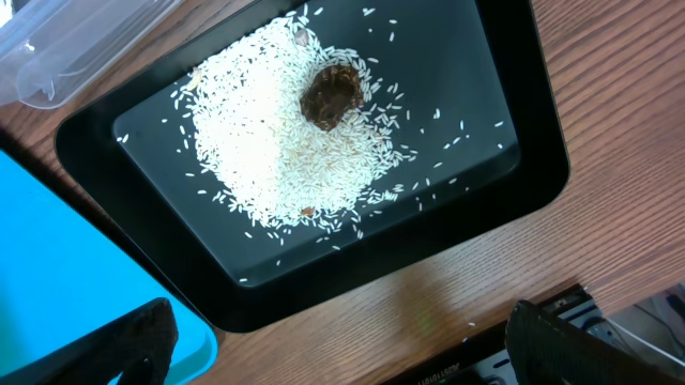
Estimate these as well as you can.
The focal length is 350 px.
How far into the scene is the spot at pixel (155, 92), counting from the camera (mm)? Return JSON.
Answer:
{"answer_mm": 224}
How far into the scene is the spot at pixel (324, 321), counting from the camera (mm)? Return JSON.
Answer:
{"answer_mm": 320}
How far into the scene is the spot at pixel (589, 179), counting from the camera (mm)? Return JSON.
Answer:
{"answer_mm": 266}
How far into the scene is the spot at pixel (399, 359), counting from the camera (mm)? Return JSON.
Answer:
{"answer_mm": 343}
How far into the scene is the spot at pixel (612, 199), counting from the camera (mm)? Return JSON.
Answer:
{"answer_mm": 274}
